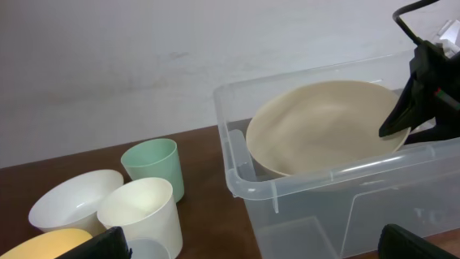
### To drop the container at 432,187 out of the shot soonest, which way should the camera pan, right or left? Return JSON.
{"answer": "left"}

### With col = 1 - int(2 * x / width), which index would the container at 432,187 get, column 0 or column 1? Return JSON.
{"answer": "column 0"}

